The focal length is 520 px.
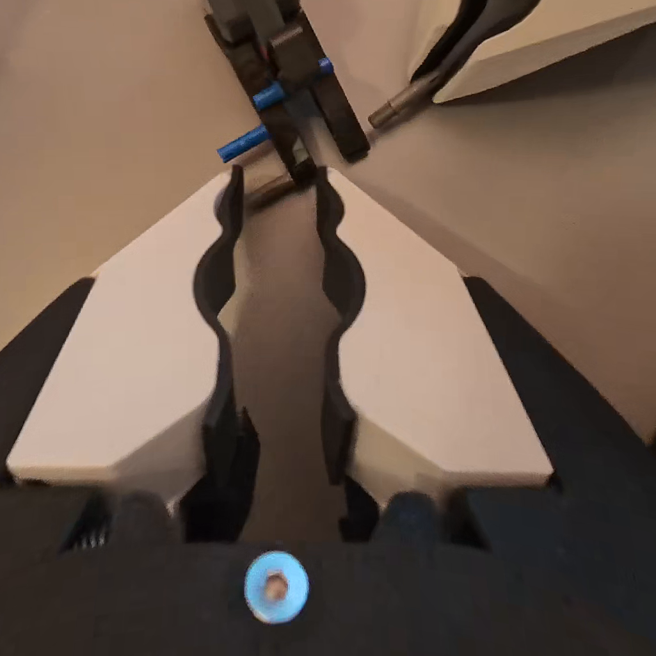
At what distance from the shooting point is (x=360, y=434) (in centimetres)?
7.3

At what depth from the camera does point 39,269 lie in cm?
15.4

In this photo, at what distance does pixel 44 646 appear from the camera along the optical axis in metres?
0.050

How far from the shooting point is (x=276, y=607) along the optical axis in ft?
0.193

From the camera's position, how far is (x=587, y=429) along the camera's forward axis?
0.075 meters

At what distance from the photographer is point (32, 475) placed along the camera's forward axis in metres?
0.064

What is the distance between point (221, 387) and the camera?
7.6cm
